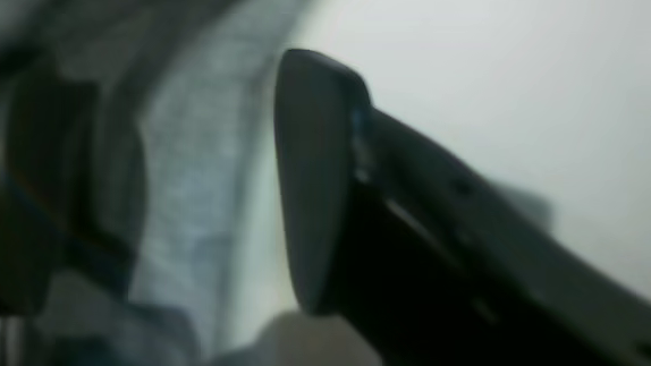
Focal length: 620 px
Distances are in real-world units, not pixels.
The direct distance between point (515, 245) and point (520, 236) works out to 0.2 cm.
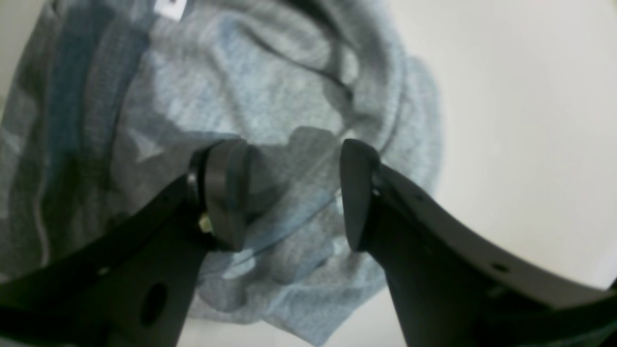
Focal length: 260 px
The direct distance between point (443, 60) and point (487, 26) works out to 4.0 cm.
